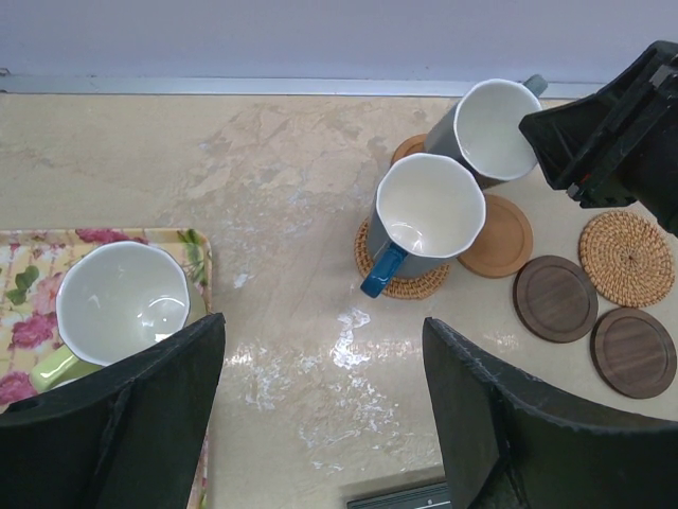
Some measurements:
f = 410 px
A straight line from point (494, 475) to the floral mat near (32, 265) would be 435 millimeters long.
As far as I can tell, point (445, 381) is 116 millimeters from the camera.
The camera sees the woven coaster near (408, 284) at a depth of 406 millimeters.
The camera depth at the tan coaster near (503, 239) is 429 millimeters.
From the viewpoint of this photo, the dark blue cup near (429, 212) is 359 millimeters away.
The pale green cup near (122, 302) lies at roughly 307 millimeters from the camera.
Of the floral mat near (32, 265) and point (494, 475), the one sitting further away is the floral mat near (32, 265).
The camera is separated from point (18, 189) by 397 millimeters.
